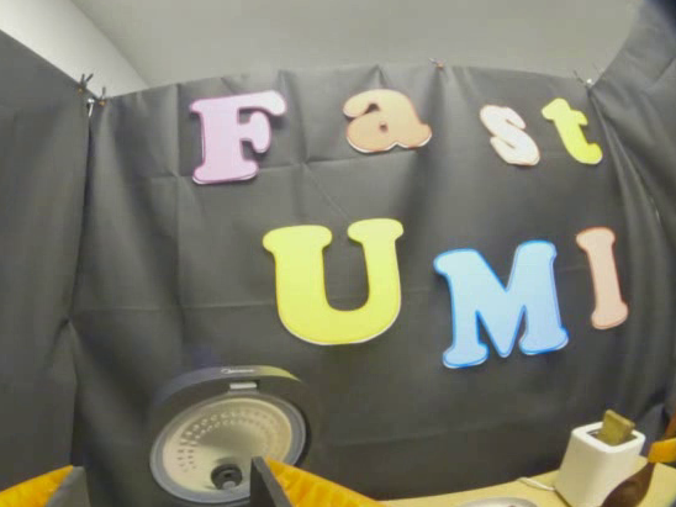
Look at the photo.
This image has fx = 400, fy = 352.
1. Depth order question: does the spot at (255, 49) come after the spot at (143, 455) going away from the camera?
yes
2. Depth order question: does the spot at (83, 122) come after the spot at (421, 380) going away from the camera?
yes
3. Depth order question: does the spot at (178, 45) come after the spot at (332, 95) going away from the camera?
yes
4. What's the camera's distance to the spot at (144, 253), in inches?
The depth is 38.5 in.
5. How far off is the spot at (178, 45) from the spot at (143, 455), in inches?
Approximately 122.5 in.
